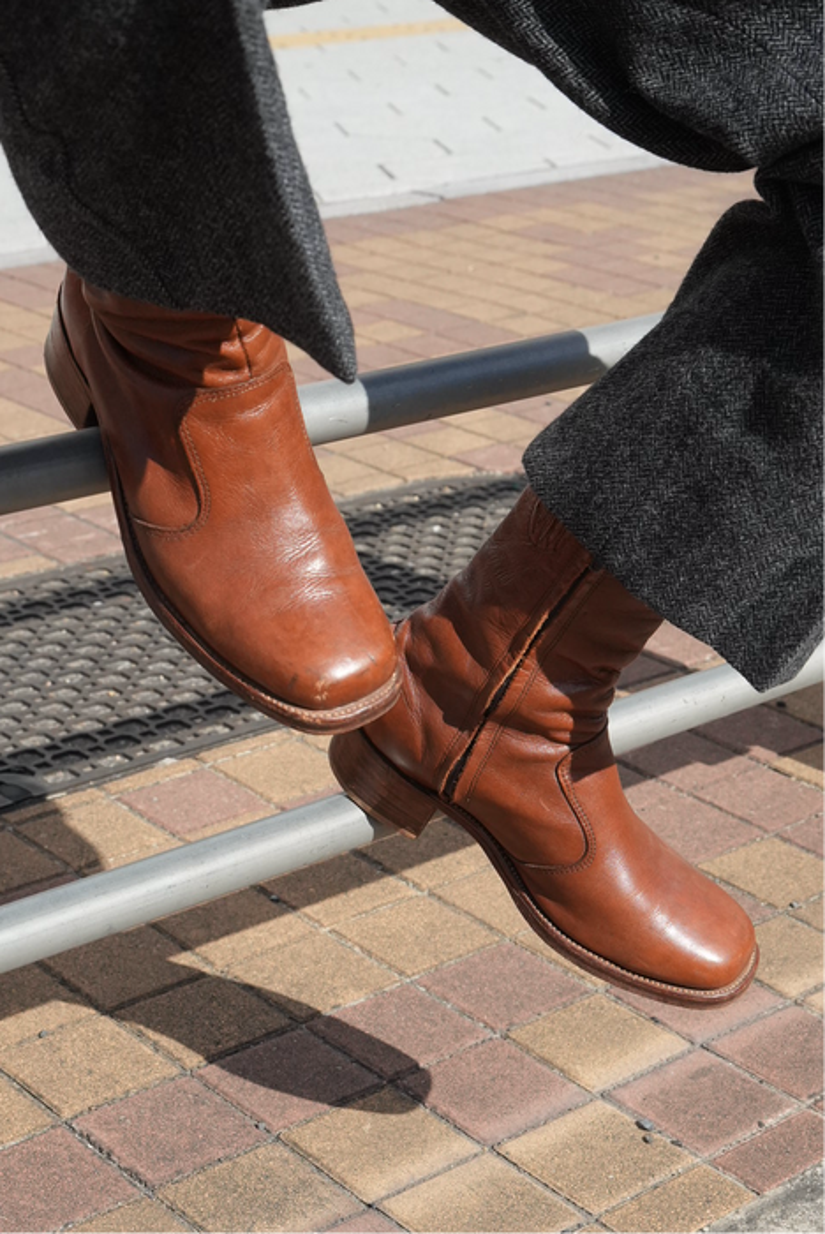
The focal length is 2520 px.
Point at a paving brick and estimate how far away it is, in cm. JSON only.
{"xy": [379, 1144], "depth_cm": 171.6}
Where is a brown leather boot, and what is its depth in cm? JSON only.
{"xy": [545, 764], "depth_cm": 144.8}
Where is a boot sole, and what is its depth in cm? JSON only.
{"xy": [425, 808], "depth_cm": 149.0}
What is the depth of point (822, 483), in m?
1.311
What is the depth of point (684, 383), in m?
1.328
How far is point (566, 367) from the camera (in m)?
1.619
